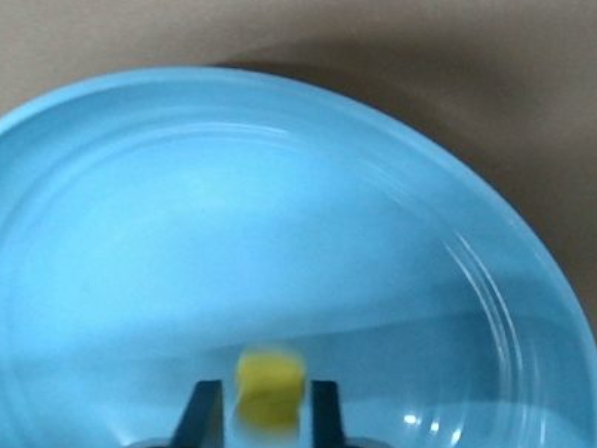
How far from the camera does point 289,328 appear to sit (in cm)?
16.4

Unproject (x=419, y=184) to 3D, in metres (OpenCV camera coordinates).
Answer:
(0.028, -0.009, 0.132)

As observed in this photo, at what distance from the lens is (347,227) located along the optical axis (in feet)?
0.49

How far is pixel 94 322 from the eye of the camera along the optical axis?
17.3 centimetres

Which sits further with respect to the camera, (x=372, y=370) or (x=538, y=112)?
(x=372, y=370)

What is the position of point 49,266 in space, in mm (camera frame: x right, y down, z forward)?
(-72, 12, 167)

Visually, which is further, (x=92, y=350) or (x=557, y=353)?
(x=92, y=350)

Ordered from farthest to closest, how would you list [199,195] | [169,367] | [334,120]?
[169,367], [199,195], [334,120]

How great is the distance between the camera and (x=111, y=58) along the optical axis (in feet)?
0.50

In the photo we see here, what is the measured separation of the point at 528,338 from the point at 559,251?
2.6cm

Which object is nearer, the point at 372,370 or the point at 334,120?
the point at 334,120

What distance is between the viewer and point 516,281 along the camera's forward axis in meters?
0.14

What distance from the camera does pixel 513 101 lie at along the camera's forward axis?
0.14m

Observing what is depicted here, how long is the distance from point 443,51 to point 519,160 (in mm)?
34

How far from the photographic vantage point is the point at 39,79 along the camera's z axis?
0.519 ft

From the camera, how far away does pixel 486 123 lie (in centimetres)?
14.4

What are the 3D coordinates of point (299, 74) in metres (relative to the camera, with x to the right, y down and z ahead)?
(0.000, -0.038, 0.146)

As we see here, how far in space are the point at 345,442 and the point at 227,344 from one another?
0.05m

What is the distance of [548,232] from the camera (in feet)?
0.49

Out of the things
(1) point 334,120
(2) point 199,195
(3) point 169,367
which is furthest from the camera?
(3) point 169,367

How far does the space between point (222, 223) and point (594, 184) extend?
97 mm

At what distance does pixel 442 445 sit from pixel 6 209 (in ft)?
0.46
